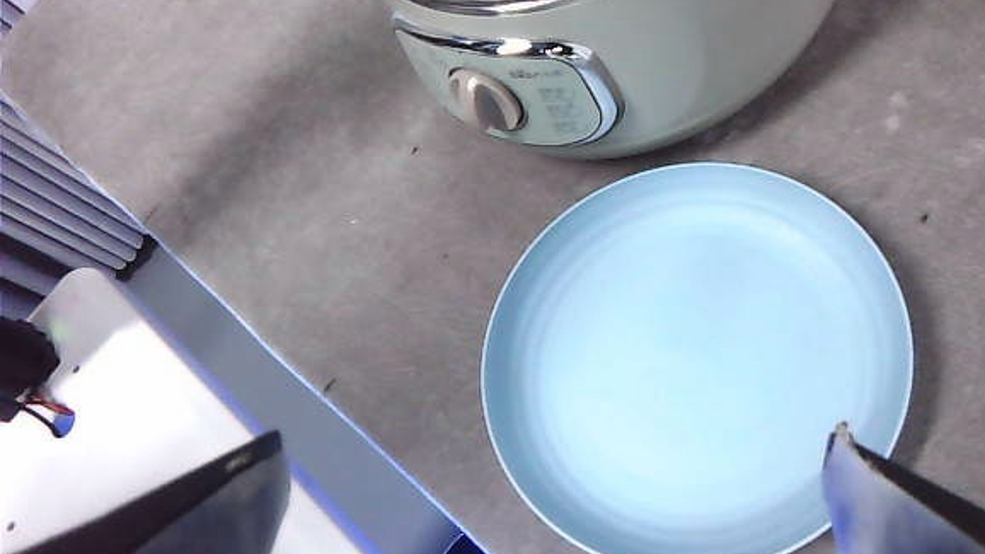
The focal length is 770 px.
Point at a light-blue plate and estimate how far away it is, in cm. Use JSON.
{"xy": [687, 331], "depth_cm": 38.5}
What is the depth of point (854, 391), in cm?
34.6
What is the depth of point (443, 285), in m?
0.454
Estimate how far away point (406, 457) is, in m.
0.420
